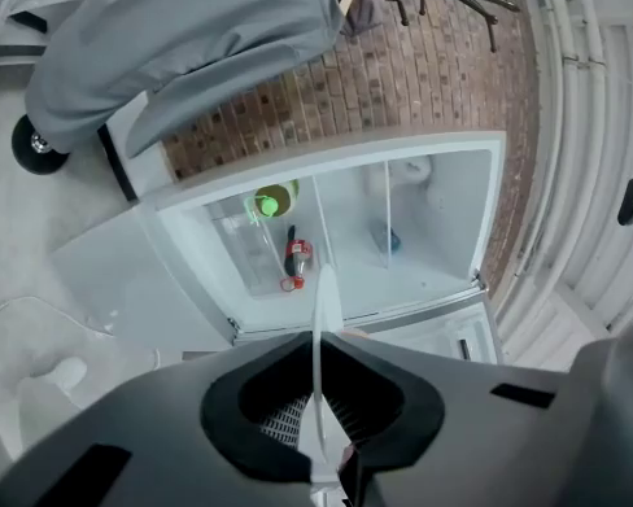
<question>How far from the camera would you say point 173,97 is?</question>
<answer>approximately 0.303 meters</answer>
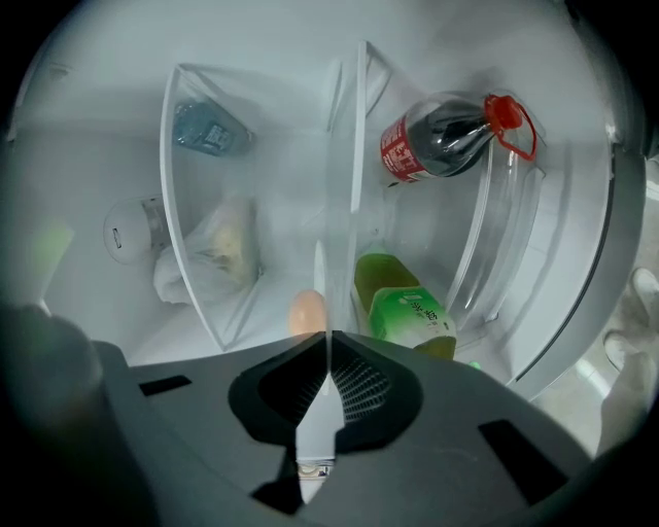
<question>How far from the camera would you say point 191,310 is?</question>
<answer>approximately 0.282 meters</answer>
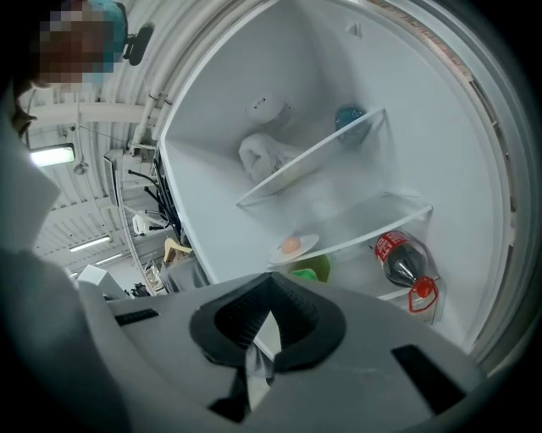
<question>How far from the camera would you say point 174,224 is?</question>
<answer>approximately 0.564 meters</answer>
